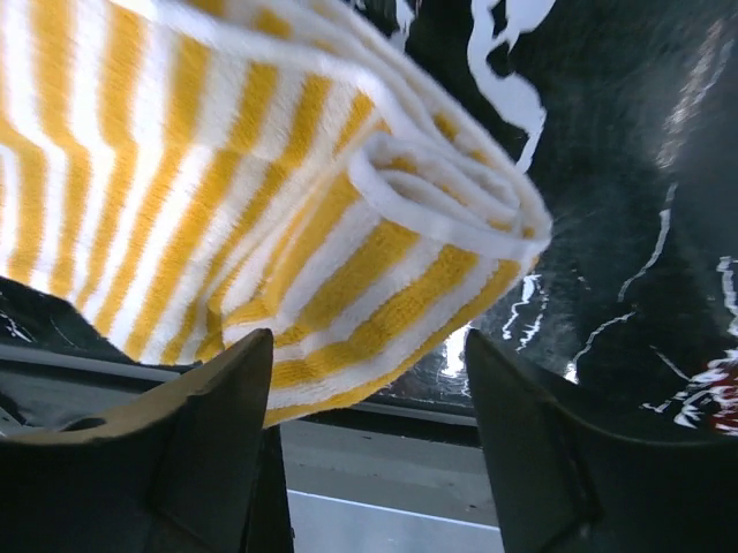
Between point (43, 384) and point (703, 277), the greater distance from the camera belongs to point (43, 384).
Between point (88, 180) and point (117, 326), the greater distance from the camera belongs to point (117, 326).
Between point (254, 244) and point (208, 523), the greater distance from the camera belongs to point (254, 244).
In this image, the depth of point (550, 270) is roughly 177 millimetres.
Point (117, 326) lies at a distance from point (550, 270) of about 182 millimetres.
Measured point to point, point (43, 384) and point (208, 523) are 329 millimetres apart.
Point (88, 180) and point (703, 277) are 221 millimetres apart.
